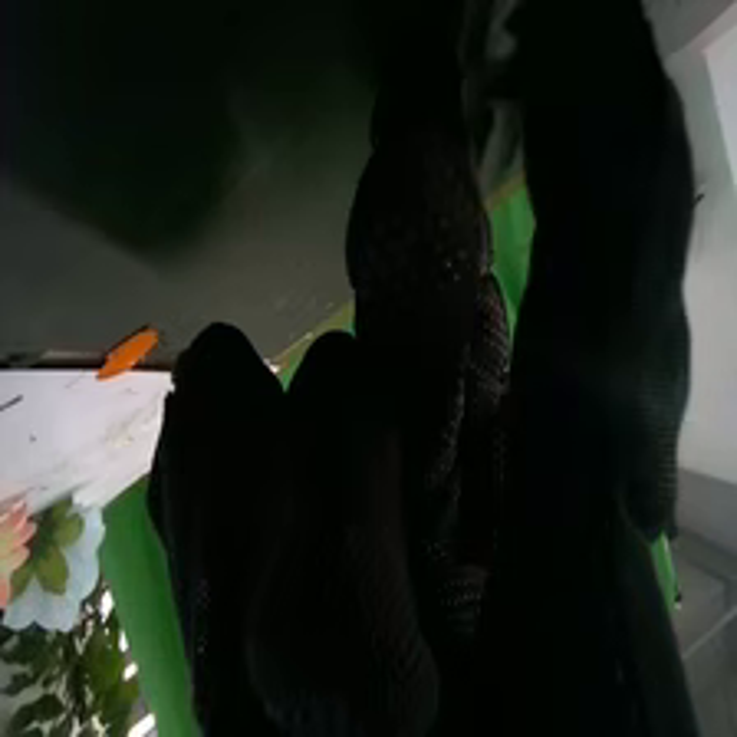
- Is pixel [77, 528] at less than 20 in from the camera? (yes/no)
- yes
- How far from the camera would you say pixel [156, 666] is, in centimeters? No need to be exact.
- about 130 cm
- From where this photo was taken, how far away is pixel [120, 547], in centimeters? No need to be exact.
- about 129 cm
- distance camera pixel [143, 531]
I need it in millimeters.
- about 1315 mm
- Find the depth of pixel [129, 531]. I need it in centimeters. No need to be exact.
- about 130 cm
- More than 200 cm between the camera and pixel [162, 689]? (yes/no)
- no
